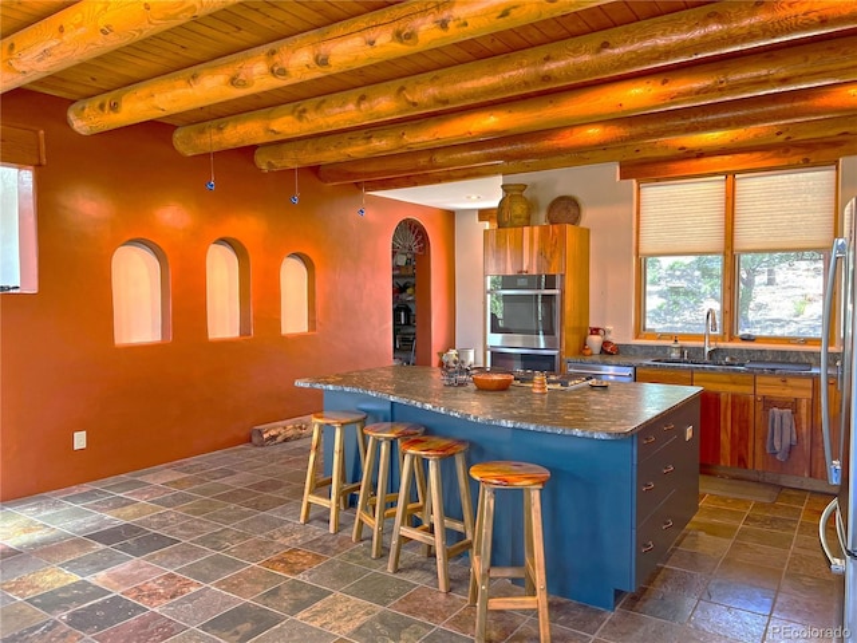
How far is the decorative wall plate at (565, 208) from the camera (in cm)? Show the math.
Edge pixels: (546, 210), (581, 210)
Actual size ≈ 33.2 cm
Size in the image = 581 − 546 = 35 px
Focal length ≈ 610 px
Depth = focal length × actual size ÷ size in the image = 610 × 33.2 ÷ 35 = 578.6 cm
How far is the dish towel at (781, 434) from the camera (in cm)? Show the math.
Edge pixels: (783, 408), (780, 461)
Actual size ≈ 37.9 cm
Size in the image = √((783 − 780)² + (461 − 408)²) = 53 px
Depth = focal length × actual size ÷ size in the image = 610 × 37.9 ÷ 53 = 436.2 cm
